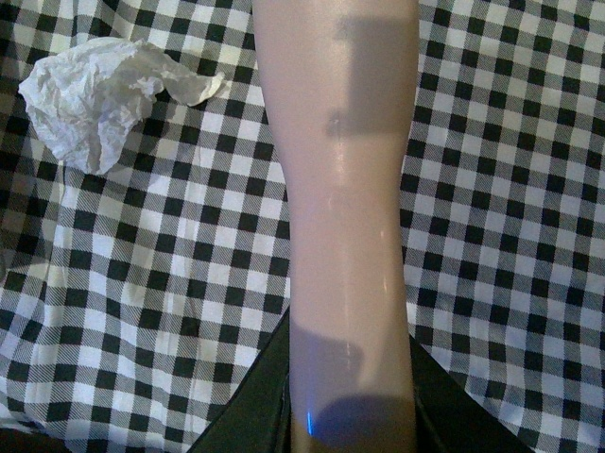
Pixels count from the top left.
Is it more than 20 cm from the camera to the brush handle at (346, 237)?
No

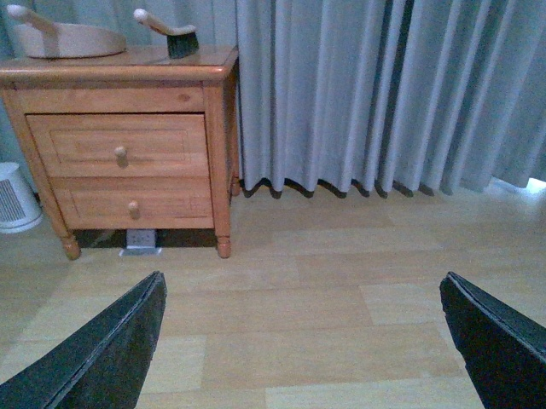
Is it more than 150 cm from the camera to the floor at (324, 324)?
No

